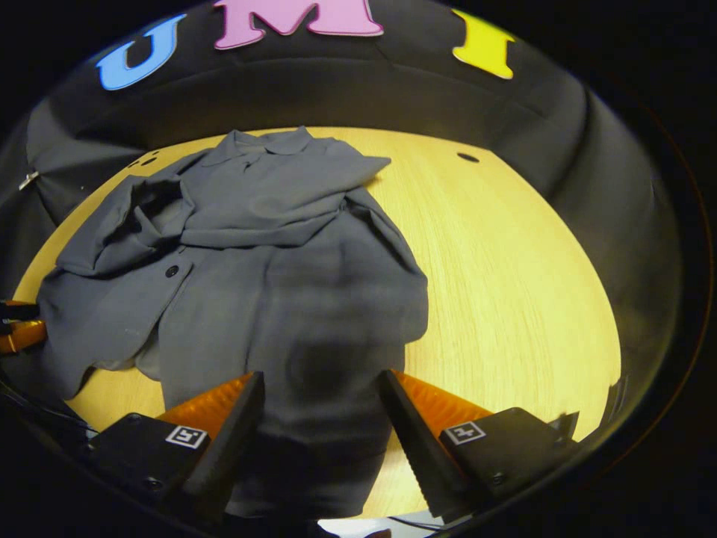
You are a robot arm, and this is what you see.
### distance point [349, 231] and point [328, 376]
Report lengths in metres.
0.146

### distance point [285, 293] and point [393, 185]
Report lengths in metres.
0.235

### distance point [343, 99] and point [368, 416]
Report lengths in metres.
0.637

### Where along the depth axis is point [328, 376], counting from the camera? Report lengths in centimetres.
13.5

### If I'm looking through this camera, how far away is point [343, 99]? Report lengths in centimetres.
43.4

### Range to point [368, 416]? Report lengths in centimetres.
11.9

